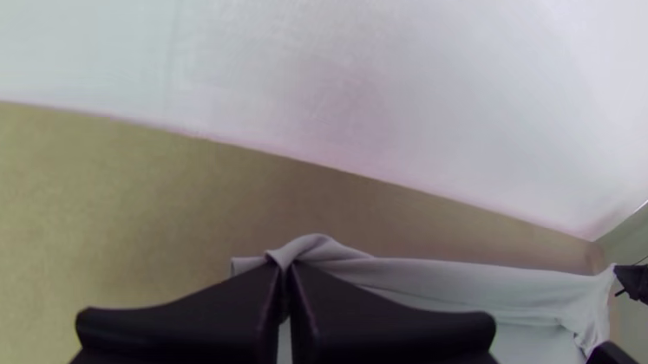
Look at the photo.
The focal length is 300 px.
The picture puts the spot at pixel column 331, row 182 at a depth of 7.3 inches.
The spot at pixel column 341, row 347 is at a depth of 1.4 inches.
Seen from the camera, the spot at pixel column 73, row 90 lies at a depth of 5.0 inches.
Depth comparison of the spot at pixel column 112, row 174 and the spot at pixel column 130, row 2: the farther is the spot at pixel column 112, row 174.
From the viewpoint of this photo, the spot at pixel column 356, row 124 is 7.4 inches away.
The camera sees the spot at pixel column 52, row 168 at a depth of 4.2 inches.
